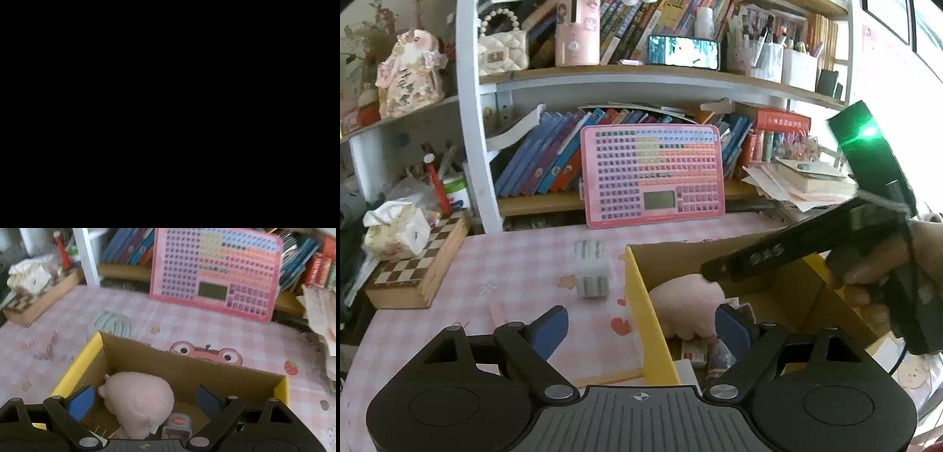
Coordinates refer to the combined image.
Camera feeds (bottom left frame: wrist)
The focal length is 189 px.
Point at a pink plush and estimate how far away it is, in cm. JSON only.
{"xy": [139, 398], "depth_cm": 20.8}
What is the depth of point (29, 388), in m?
0.321
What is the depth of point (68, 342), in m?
0.404
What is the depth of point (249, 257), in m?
0.351
